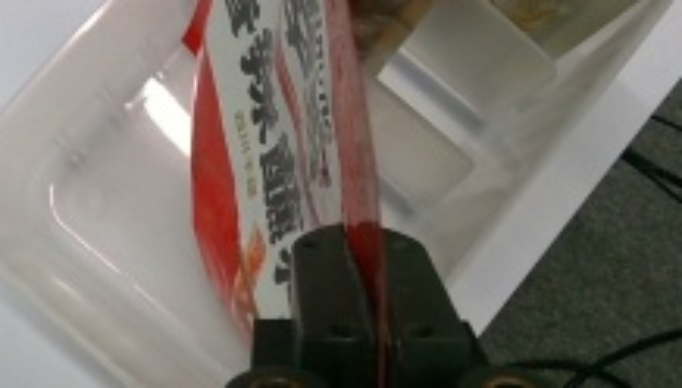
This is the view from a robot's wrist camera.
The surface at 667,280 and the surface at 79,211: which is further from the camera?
the surface at 667,280

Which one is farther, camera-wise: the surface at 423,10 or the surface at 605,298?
the surface at 605,298

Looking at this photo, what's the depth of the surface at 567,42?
roughly 26.2 cm

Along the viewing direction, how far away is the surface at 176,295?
roughly 26.7 cm

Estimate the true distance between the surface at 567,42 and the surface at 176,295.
roughly 17.8 cm

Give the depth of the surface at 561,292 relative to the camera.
roughly 113.4 cm

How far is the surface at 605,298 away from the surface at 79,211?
roughly 104.4 cm

